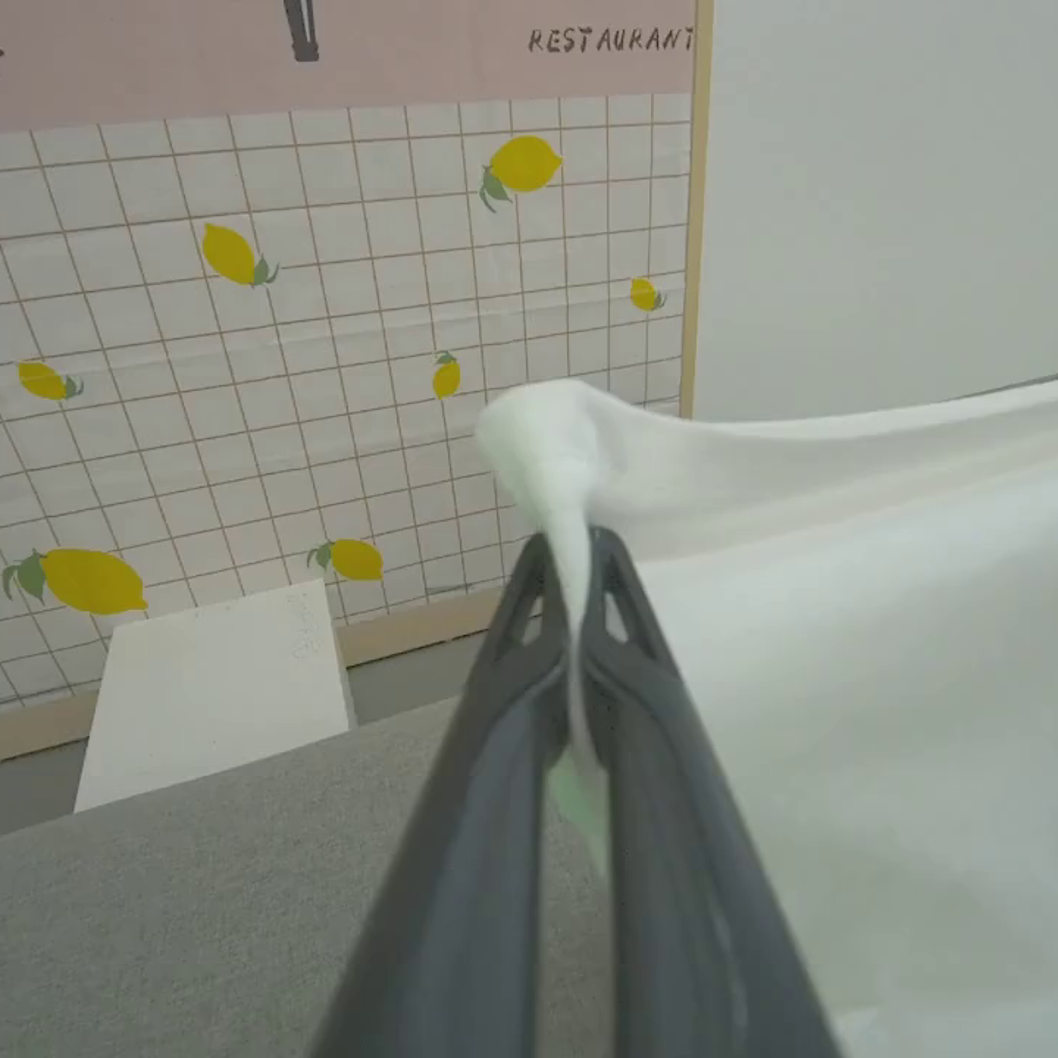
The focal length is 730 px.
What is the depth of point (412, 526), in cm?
84.6
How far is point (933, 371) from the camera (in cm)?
128.8
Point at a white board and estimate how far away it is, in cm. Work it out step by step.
Position in the image: (225, 678)
Edge pixels: (94, 719), (338, 661)
Size in the image = √((338 - 94)² + (719 - 661)²) = 251 px
Actual size ≈ 22.8 cm
Depth = focal length × actual size / size in the image = 730 × 22.8 / 251 = 66.3 cm
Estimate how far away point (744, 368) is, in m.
1.128
